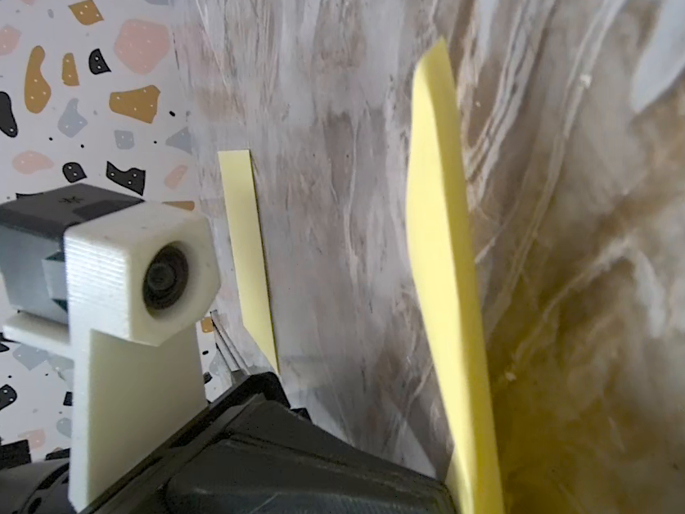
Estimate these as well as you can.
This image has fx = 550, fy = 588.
[request] how much behind the spot at column 526, row 476 is the spot at column 296, row 175
Reply in plain English.
[reply] Around 16.2 centimeters, I think.
[request] how much behind the spot at column 315, row 252 is the spot at column 118, row 6
Reply in plain English.
[reply] Around 47.4 centimeters, I think.
[request] how much behind the spot at column 434, row 281 is the spot at column 128, row 497
Reply in plain English.
[reply] Around 4.3 centimeters, I think.
[request] The spot at column 123, row 326 — depth? Reply in plain English.
[reply] Estimated at 16.7 centimeters.
